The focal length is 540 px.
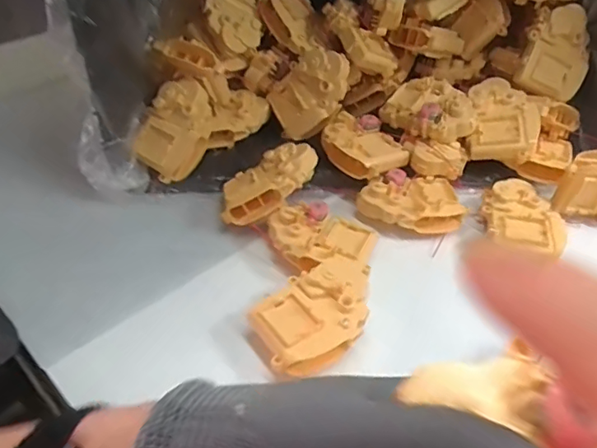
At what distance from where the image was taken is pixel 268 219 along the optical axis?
50.1cm

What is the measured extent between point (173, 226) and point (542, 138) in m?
0.400

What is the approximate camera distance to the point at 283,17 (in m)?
0.587

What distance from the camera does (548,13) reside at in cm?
57.2

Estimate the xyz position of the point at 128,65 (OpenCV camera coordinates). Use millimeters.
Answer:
(-165, -154, 527)

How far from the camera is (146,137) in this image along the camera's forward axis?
533 mm

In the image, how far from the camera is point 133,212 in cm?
52.4

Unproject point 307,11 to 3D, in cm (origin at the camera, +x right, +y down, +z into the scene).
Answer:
(1.0, -23.6, 60.1)

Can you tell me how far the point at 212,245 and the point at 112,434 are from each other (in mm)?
336

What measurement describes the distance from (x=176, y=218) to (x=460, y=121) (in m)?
0.296

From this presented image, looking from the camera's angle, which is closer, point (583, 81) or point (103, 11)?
point (103, 11)

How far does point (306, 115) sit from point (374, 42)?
0.107 metres

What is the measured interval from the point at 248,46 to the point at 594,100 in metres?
0.372

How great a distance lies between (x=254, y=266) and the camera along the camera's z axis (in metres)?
0.515

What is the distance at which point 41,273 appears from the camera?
0.489 m

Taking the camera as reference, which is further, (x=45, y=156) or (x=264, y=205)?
(x=45, y=156)

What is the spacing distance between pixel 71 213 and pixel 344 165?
27.9cm

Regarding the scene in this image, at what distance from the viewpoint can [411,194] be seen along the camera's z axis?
0.532m

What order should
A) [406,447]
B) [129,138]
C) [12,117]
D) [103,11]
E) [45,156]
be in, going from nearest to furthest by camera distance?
[406,447]
[103,11]
[129,138]
[12,117]
[45,156]

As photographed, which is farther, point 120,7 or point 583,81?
point 583,81

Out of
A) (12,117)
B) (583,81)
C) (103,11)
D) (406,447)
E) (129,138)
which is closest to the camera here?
(406,447)

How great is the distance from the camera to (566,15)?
0.570 meters

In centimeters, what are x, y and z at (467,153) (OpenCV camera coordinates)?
(17.2, -7.2, 55.1)
